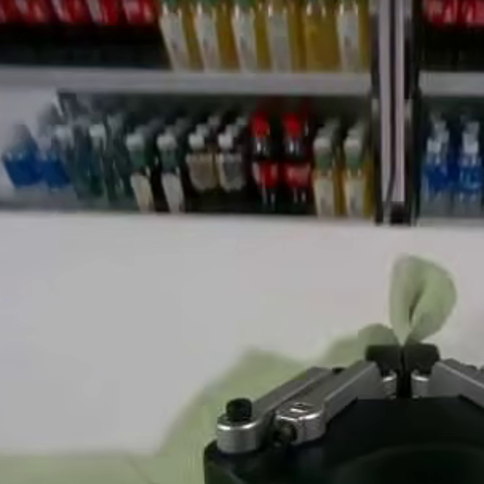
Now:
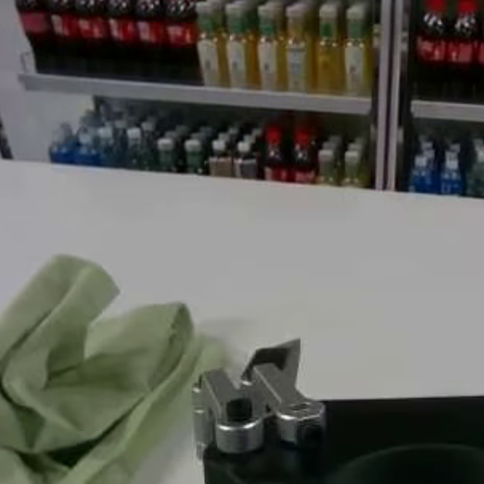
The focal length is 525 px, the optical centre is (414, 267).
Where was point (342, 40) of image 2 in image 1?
[332, 5]
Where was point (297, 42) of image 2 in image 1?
[279, 10]
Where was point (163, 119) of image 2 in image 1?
[133, 111]
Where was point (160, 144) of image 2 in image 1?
[129, 144]
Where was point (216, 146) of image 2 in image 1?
[193, 142]
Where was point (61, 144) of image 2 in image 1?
[16, 150]
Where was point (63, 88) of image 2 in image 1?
[10, 83]
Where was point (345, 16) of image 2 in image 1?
out of view
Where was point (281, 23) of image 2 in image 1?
out of view
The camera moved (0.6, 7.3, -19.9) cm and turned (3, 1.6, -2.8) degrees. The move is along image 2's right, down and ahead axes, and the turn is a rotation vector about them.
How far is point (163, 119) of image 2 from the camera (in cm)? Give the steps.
Match in image 1: (133, 111)
Lens distortion: small
Without the rotation = (133, 111) rotated by (-3, -1.6, 2.8) degrees = (126, 125)
Parallax in x = 126 − 163 = -37 px
Pixels from centre = 126 − 414 = -288 px
Depth = (focal length × move right − pixels from centre × move ahead) / parallax = (525 × 0.6 − (-288) × (-19.9)) / (-37) = (315 − 5731.2) / (-37) = -5416.2 / (-37) = 146.4 cm
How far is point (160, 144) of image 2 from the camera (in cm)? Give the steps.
Match in image 1: (129, 144)
Lens distortion: small
Without the rotation = (129, 144) rotated by (-3, -1.6, 2.8) degrees = (119, 157)
Parallax in x = 119 − 160 = -41 px
Pixels from centre = 119 − 414 = -295 px
Depth = (focal length × move right − pixels from centre × move ahead) / parallax = (525 × 0.6 − (-295) × (-19.9)) / (-41) = (315 − 5870.5) / (-41) = -5555.5 / (-41) = 135.5 cm
